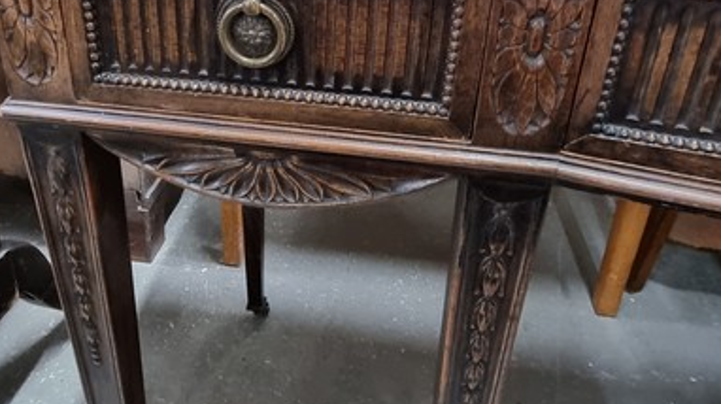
I need to know which is nearer the camera, the dark wood console table at (348, 74) or the carved leg panel at (469, 395).
Options: the carved leg panel | the dark wood console table
=> the dark wood console table
